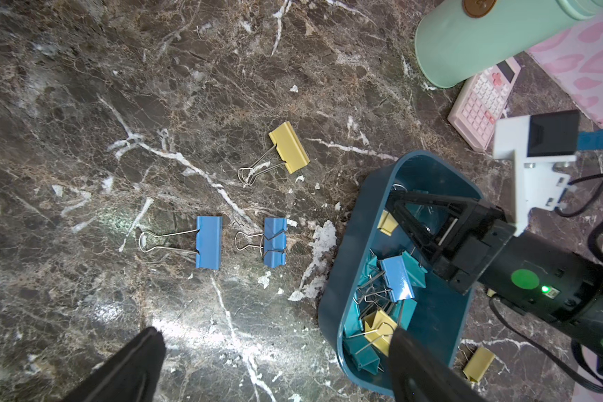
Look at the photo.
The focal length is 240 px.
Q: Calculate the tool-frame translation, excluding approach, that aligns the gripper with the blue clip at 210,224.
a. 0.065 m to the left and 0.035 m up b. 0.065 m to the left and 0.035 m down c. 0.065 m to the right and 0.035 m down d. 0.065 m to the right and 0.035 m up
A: b.
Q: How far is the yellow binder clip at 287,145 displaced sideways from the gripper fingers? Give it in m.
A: 0.015 m to the right
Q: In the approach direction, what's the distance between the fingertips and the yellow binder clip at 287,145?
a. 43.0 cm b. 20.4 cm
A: b.
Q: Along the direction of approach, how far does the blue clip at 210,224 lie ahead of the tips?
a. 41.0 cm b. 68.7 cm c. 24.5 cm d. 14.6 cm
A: d.
